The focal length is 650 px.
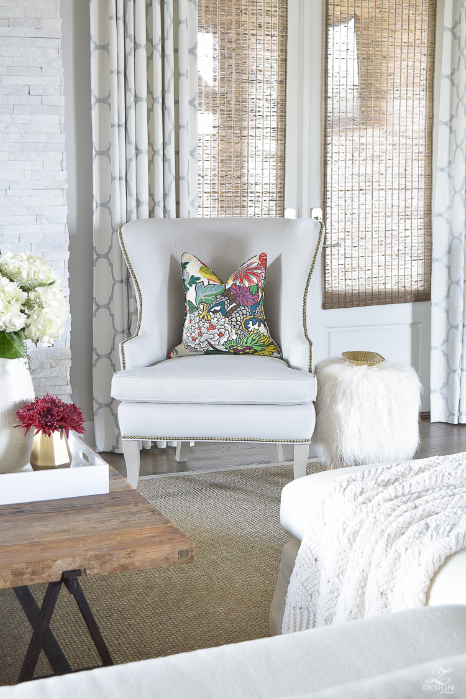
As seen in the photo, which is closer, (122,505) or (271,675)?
(271,675)

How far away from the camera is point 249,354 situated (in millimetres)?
2760

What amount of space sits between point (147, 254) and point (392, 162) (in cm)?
176

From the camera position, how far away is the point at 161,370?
2.45m

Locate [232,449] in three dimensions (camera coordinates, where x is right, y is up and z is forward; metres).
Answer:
(0.00, -0.51, 3.30)

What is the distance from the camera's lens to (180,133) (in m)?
3.24

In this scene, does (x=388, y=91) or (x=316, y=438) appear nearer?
(x=316, y=438)

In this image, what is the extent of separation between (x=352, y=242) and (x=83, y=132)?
160 centimetres

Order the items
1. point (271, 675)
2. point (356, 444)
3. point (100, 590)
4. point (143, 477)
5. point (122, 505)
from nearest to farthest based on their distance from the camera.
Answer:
point (271, 675), point (122, 505), point (100, 590), point (356, 444), point (143, 477)

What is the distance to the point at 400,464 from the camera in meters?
1.43

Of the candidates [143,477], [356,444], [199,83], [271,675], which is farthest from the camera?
[199,83]

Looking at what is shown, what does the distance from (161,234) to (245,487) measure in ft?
3.82

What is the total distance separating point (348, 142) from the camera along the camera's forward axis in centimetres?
368

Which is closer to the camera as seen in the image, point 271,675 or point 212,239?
point 271,675

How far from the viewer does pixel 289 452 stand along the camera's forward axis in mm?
3270

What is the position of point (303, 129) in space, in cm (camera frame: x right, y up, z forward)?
(39, 121, 357)

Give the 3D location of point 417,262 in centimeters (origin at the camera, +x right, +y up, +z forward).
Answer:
(112, 53, 395)

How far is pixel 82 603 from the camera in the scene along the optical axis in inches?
45.1

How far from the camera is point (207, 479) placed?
111 inches

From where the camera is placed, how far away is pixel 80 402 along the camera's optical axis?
335 cm

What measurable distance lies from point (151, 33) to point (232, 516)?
7.63 ft

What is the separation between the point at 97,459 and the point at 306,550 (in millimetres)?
498

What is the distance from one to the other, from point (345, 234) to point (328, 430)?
5.32ft
